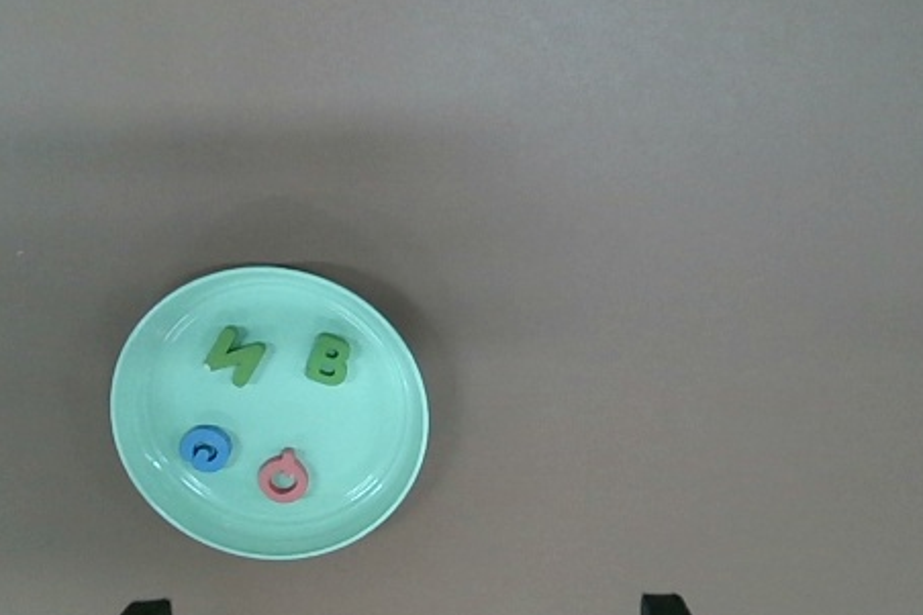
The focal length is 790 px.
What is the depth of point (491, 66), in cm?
46.4
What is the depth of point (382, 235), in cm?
49.0
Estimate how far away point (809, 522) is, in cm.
55.1
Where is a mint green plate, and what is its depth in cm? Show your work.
Position in the image: (348, 411)
Edges: (111, 412), (427, 412)
Size in the image = 427 - 111 = 316 px
Real size ≈ 19.7 cm
Depth = focal length · real size / size in the image = 790 · 19.7 / 316 = 49.2 cm
